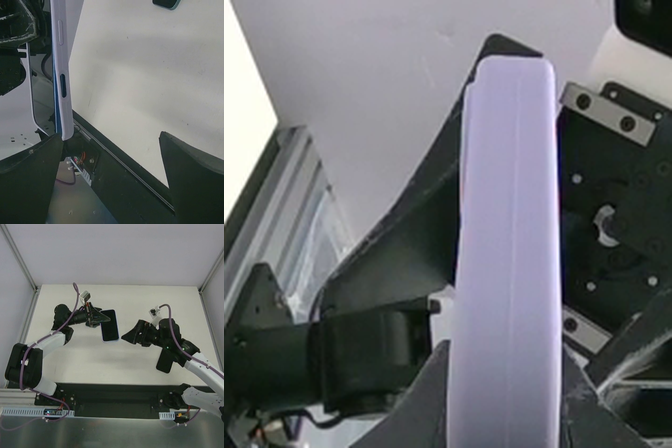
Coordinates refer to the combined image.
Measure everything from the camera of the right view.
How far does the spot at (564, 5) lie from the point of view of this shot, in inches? 30.1 in
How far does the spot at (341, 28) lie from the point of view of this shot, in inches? 31.3 in
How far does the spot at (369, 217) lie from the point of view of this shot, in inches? 36.5 in
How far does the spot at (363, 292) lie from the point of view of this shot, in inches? 11.3 in
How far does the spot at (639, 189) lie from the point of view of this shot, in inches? 11.7 in
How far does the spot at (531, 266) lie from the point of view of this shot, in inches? 3.6 in
